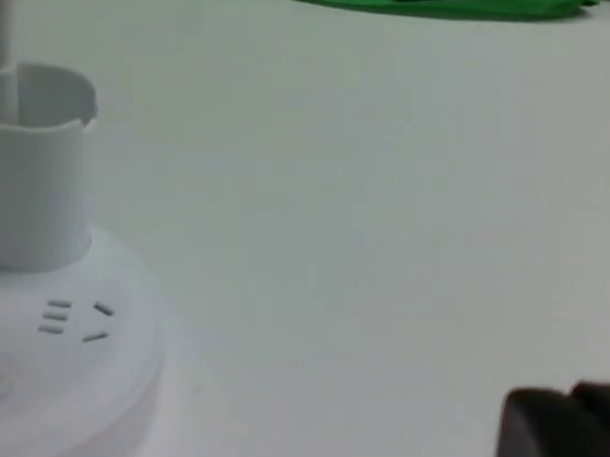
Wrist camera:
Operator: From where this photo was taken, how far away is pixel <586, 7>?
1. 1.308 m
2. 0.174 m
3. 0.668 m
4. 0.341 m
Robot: 3
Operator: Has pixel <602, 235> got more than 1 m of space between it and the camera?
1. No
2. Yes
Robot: 1
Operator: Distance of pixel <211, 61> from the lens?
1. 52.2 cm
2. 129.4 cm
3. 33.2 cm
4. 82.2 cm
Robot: 1
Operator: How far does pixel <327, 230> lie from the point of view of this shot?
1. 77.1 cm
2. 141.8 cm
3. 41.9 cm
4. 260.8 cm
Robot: 3
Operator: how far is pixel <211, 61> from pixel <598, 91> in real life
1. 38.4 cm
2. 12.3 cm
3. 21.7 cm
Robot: 3
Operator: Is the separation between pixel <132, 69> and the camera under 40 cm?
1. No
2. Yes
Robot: 1
